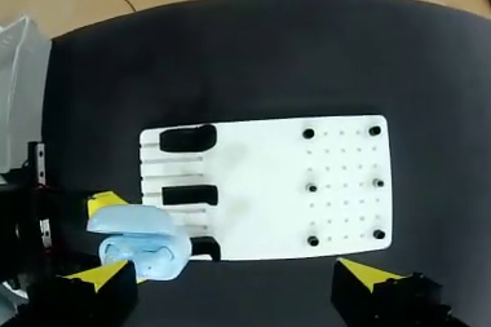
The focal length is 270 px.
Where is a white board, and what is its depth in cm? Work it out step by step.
Position in the image: (264, 167)
Opposite edges: (263, 121), (270, 259)
Apparent size = √((270 − 263)² + (259 − 121)²) = 138 px
Actual size ≈ 15.7 cm
Distance = focal length × actual size / apparent size = 270 × 15.7 / 138 = 30.7 cm
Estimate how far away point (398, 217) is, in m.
0.291
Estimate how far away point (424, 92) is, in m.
0.291
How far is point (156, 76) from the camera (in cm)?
32.5
